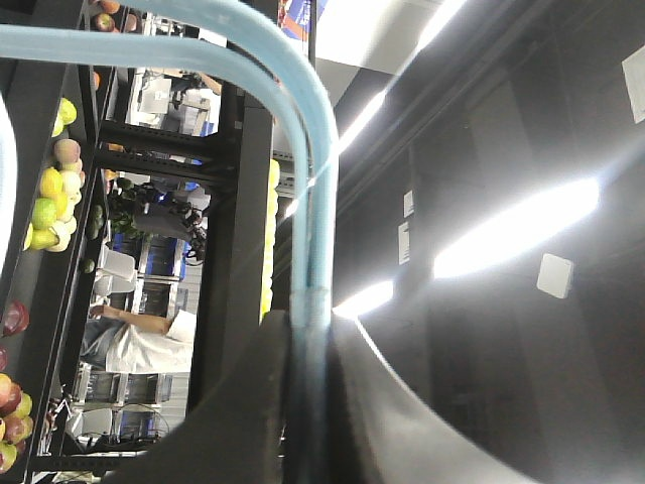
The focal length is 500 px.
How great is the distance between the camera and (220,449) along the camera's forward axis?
2.55 inches

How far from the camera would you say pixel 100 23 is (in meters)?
1.736

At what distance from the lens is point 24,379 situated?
4.693 feet

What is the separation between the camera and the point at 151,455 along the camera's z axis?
63 millimetres

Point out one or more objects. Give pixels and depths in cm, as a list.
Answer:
- handle [307,252]: 10.4 cm

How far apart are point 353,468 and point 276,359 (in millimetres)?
22

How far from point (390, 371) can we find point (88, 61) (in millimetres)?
97

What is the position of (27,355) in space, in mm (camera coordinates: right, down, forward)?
(-824, 395, 1464)

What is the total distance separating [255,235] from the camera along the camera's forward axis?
155.4 cm

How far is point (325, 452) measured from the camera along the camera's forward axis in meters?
0.097

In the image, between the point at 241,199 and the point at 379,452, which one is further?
the point at 241,199

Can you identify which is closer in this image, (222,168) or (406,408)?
(406,408)

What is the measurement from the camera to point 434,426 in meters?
0.074

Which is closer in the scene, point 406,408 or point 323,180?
point 406,408

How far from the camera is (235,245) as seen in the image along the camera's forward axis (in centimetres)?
152.9

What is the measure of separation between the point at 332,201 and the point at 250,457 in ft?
0.222

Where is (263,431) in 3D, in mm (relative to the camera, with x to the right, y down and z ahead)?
(-7, 30, 70)

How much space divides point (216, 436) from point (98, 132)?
1.972m
